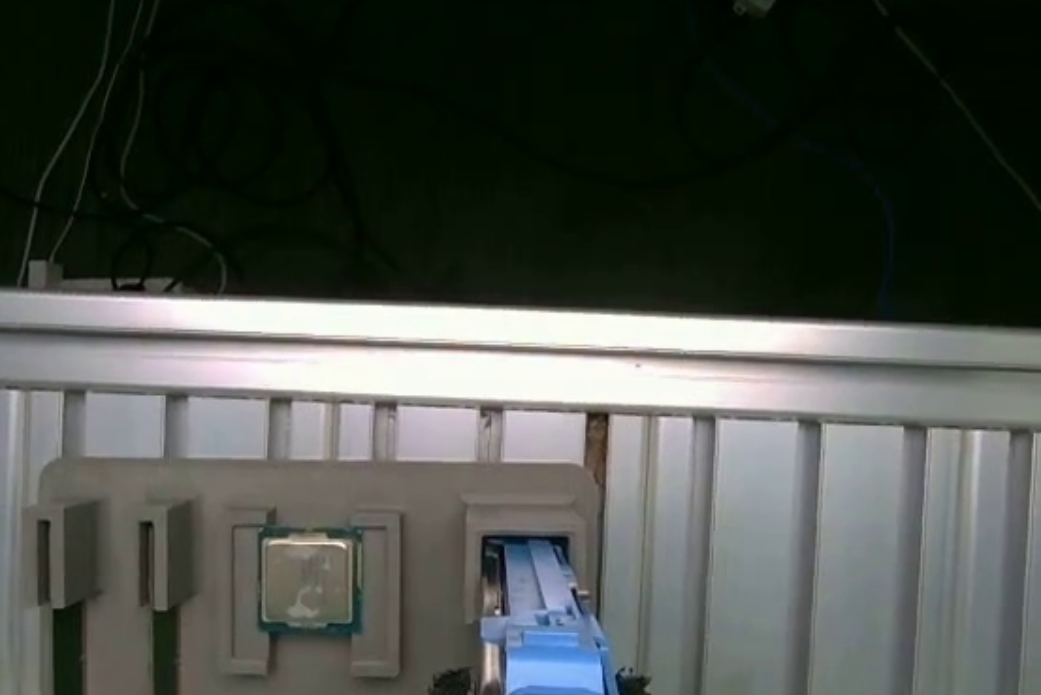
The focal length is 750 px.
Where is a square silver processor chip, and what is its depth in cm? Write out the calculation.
Pixel: (307, 565)
Edge pixels: (309, 532), (309, 630)
Span in the image = 630 - 532 = 98 px
True span ~ 3.5 cm
Distance = focal length * true span / span in the image = 750 * 3.5 / 98 = 26.8 cm
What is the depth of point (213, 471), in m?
0.27
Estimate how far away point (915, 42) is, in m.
1.09
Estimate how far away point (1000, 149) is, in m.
1.10
